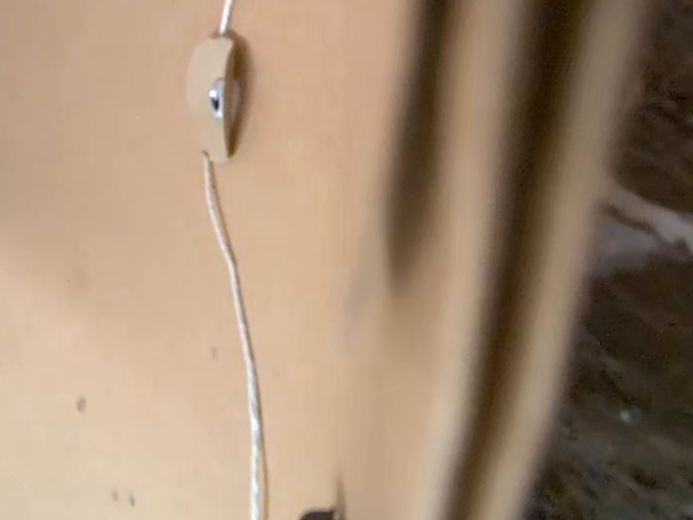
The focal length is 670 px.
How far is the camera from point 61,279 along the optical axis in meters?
0.194

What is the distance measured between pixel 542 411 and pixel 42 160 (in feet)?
0.515

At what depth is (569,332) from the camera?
101mm

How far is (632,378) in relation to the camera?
96 mm

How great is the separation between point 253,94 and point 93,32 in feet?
0.210

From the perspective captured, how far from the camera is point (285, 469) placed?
14.4 centimetres

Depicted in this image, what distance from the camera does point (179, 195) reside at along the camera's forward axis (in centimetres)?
15.3

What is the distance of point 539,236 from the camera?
10.1 centimetres

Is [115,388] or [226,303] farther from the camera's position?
[115,388]

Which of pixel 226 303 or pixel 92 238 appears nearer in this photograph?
pixel 226 303

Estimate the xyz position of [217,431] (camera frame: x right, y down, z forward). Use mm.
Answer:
(-29, 35, 156)

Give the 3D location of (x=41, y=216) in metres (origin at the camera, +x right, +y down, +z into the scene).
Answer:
(-0.091, -0.013, 0.199)

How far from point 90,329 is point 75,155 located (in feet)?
0.145

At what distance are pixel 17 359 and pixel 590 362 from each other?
0.611ft

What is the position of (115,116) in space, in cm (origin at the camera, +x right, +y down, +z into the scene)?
(-5.8, -3.5, 16.6)

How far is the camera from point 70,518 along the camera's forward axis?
206 millimetres

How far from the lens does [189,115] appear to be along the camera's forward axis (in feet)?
0.481

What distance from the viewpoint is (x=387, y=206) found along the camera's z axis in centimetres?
11.7
